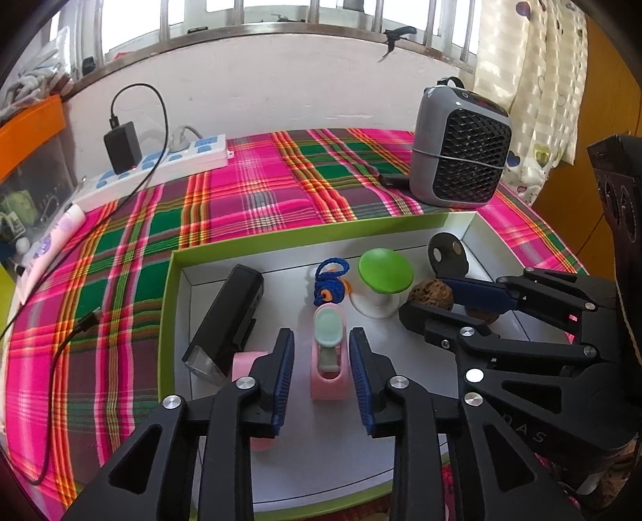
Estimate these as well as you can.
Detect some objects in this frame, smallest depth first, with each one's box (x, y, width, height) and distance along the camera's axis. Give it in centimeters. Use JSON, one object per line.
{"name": "pink tube", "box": [232, 351, 42, 100], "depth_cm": 10.6}
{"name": "green suction cup hook", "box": [350, 248, 64, 71], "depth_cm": 13.4}
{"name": "blue cord bundle", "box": [314, 258, 35, 49], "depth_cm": 14.2}
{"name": "gray portable heater", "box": [409, 77, 103, 131], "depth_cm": 17.3}
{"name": "white power strip", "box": [72, 135, 162, 78], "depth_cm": 25.8}

